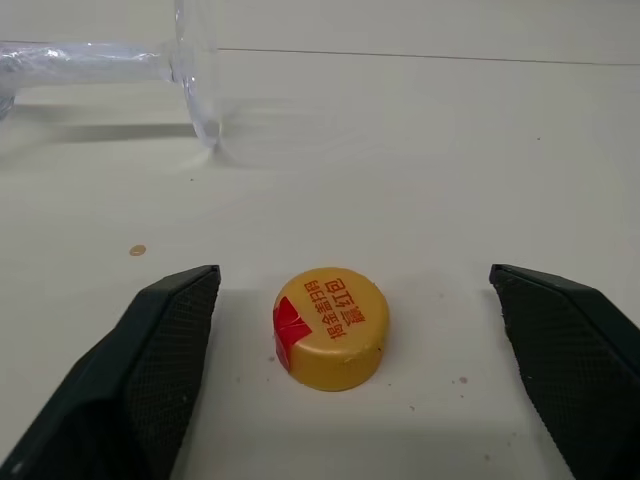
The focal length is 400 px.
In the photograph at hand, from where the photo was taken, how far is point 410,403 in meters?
0.093

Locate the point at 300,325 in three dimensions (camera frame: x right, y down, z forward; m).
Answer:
(-0.004, 0.019, 0.093)

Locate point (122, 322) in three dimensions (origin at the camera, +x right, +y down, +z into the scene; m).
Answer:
(-0.033, 0.013, 0.066)

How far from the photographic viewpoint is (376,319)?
0.095 meters

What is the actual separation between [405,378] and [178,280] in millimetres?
59

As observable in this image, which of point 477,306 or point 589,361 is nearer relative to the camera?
point 589,361

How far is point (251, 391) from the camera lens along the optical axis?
95mm

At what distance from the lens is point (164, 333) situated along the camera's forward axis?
0.225 ft

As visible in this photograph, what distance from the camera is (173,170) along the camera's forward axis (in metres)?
0.162

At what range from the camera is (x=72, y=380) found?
58mm

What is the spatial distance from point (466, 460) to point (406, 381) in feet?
0.067

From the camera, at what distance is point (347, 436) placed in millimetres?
89

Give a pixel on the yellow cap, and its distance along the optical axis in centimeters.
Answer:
(332, 325), 9.3 centimeters

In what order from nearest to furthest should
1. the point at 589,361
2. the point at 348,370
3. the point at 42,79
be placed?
the point at 589,361 → the point at 348,370 → the point at 42,79

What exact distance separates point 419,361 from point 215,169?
111mm

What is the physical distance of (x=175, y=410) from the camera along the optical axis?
0.072 meters

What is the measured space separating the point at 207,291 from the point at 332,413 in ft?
0.133
